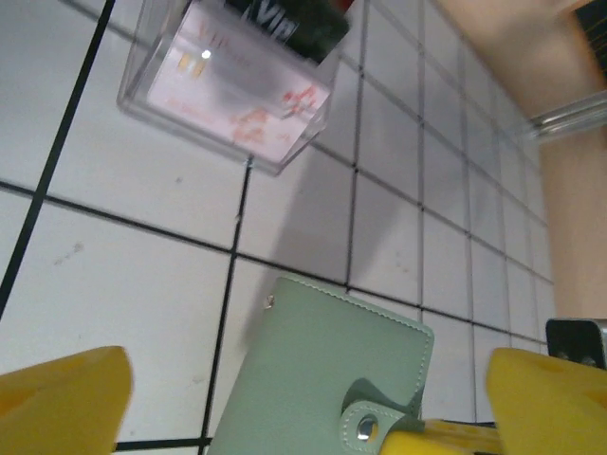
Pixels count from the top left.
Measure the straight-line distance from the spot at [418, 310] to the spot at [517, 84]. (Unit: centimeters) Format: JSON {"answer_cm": 53.2}
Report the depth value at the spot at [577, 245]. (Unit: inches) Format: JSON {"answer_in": 25.6}
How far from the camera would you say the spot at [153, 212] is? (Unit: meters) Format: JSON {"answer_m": 0.194}
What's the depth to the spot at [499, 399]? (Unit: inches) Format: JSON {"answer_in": 3.5}
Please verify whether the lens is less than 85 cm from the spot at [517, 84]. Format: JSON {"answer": true}
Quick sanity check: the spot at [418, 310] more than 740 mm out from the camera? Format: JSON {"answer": false}
